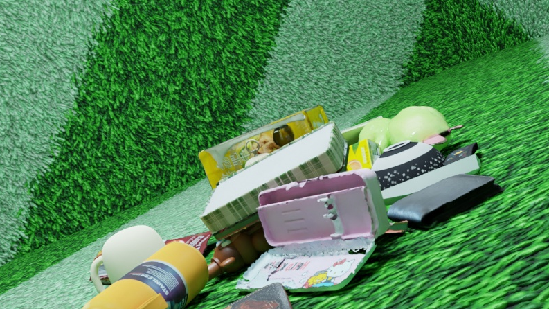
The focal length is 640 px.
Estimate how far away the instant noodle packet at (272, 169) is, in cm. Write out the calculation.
Edge pixels: (200, 217), (345, 140)
Real size across the line of sight ~ 26.1 cm
Apparent size = sqrt((345 - 200)**2 + (217 - 140)**2) = 164 px
Distance = focal length * real size / apparent size = 640 * 26.1 / 164 = 101.9 cm
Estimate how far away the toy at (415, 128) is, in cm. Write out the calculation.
Edge pixels: (359, 140), (461, 126)
Real size across the line of sight ~ 18.3 cm
Apparent size = sqrt((461 - 359)**2 + (140 - 126)**2) = 103 px
Distance = focal length * real size / apparent size = 640 * 18.3 / 103 = 113.7 cm
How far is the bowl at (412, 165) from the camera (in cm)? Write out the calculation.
Edge pixels: (377, 177), (439, 151)
Real size across the line of sight ~ 9.9 cm
Apparent size = sqrt((439 - 377)**2 + (177 - 151)**2) = 67 px
Distance = focal length * real size / apparent size = 640 * 9.9 / 67 = 94.6 cm
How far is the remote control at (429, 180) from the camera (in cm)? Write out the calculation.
Edge pixels: (382, 198), (479, 162)
Real size across the line of sight ~ 13.5 cm
Apparent size = sqrt((479 - 382)**2 + (198 - 162)**2) = 103 px
Distance = focal length * real size / apparent size = 640 * 13.5 / 103 = 83.9 cm
